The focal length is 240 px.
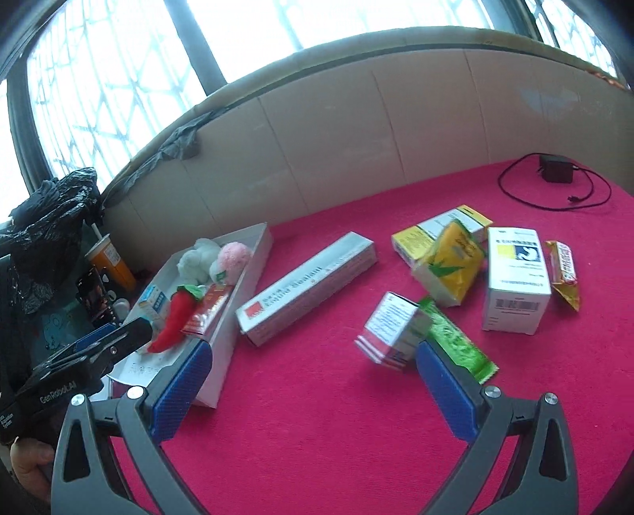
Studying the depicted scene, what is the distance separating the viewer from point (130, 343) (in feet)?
0.390

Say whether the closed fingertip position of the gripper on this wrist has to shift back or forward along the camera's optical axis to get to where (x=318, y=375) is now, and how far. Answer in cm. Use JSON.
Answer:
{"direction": "forward", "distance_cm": 7.3}

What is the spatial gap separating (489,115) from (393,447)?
542 mm

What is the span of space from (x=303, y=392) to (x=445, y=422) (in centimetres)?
12.0

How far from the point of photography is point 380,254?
29.8 cm

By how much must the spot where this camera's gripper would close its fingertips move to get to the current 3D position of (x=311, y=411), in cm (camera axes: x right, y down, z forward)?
(-0.3, 8.0, 4.7)

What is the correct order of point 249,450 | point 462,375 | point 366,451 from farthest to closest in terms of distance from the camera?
1. point 249,450
2. point 366,451
3. point 462,375

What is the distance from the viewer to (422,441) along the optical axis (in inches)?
4.89

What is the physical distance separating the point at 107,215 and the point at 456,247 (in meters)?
0.763

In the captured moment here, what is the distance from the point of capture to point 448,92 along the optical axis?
0.303 meters

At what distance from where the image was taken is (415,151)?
1.257 feet

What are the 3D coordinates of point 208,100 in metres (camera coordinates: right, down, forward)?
(-0.205, -0.328, 0.358)

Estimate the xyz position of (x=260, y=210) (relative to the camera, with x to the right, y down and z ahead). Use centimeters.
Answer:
(-10.8, -11.8, 47.5)

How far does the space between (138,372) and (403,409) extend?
14.14 inches

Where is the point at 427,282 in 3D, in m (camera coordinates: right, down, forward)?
(0.100, 0.012, 0.197)

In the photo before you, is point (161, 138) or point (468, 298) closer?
point (468, 298)

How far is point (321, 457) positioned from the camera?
0.462ft

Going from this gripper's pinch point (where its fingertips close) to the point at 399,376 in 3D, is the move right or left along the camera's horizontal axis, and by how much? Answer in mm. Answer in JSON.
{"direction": "right", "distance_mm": 66}

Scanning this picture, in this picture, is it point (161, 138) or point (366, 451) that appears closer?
point (366, 451)

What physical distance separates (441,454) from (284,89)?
501 millimetres

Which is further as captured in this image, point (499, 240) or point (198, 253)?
point (198, 253)

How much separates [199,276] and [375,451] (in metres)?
0.370

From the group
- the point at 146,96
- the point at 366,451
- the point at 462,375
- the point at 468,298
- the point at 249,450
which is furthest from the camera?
the point at 146,96

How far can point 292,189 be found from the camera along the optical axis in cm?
44.6

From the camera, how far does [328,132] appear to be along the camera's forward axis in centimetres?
37.7

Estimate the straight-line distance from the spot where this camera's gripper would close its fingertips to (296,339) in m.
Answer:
0.122

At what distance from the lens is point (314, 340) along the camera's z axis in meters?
0.235
